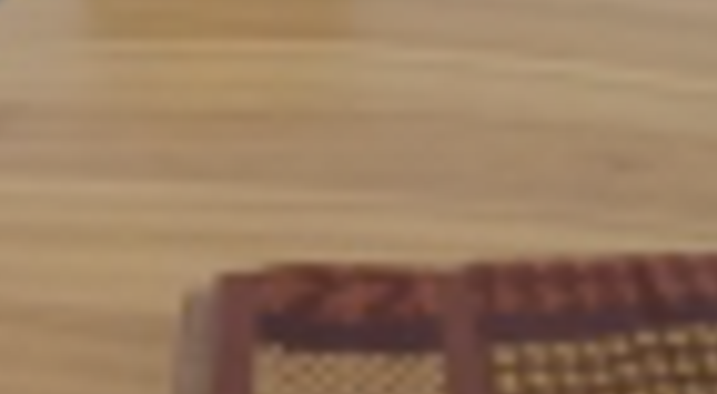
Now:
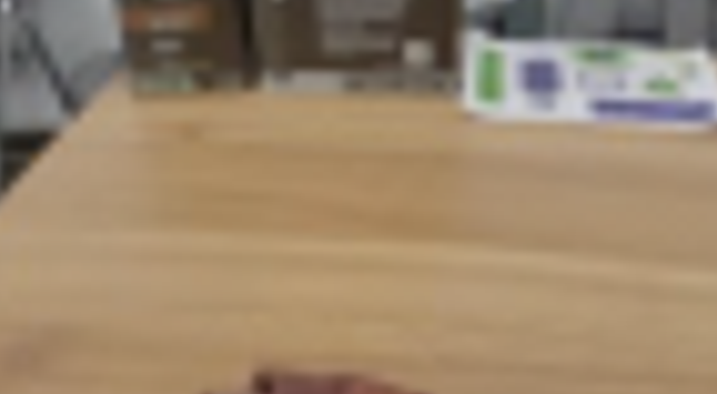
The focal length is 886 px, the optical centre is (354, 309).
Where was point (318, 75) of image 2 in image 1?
out of view
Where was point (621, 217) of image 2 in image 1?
[454, 24]
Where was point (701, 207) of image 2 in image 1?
[525, 18]
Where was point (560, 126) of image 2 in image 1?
out of view
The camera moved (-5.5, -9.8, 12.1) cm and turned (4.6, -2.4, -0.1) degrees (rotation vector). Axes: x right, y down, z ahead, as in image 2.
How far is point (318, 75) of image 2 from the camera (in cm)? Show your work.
Match in image 1: out of view, so can't triangulate
Estimated depth ≈ 61.5 cm
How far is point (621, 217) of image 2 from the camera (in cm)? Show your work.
Match in image 1: (454, 24)
Lens distortion: too large to triangulate
Estimated depth ≈ 48.2 cm
